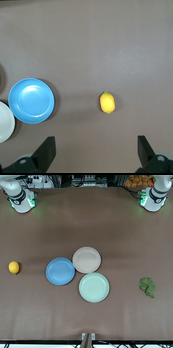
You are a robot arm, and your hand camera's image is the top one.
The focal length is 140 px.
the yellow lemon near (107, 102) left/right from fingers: right 1.9 centimetres
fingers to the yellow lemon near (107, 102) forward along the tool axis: 39.7 centimetres
